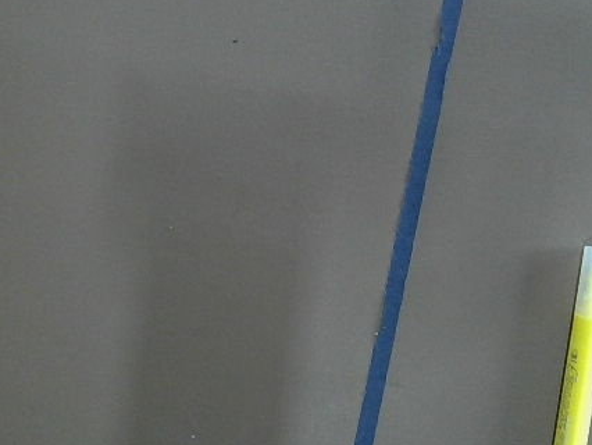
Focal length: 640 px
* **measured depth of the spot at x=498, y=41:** 33 centimetres
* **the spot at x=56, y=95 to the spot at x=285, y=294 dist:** 17 centimetres
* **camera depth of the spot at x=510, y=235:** 33 centimetres
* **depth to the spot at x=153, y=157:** 35 centimetres
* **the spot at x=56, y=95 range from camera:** 36 centimetres
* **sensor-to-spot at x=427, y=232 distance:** 34 centimetres
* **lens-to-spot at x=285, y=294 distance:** 35 centimetres
